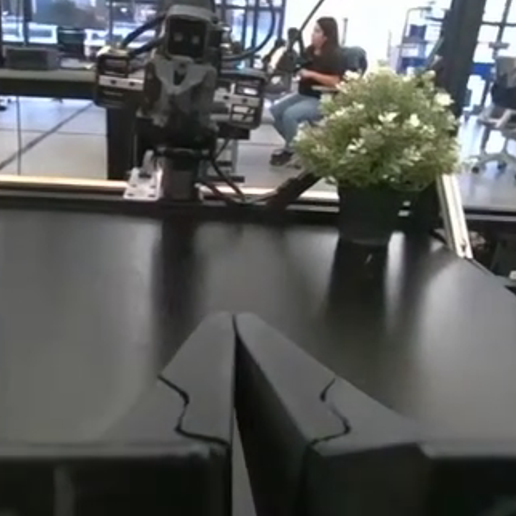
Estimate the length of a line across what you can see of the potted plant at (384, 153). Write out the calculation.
Physical span ≈ 15.7 cm
Edge pixels: (323, 99), (422, 188)
Apparent span = √((422 − 323)² + (188 − 99)²) = 133 px
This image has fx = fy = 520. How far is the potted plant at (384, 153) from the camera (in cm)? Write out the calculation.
Depth = focal length × physical span ÷ apparent span = 520 × 15.7 ÷ 133 = 61.4 cm
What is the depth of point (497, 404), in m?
0.37
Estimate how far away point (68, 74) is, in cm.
133.2
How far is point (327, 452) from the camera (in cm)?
5.6
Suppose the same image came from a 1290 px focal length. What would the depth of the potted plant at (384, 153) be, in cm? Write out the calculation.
Depth = focal length × physical span ÷ apparent span = 1290 × 15.7 ÷ 133 = 152.3 cm
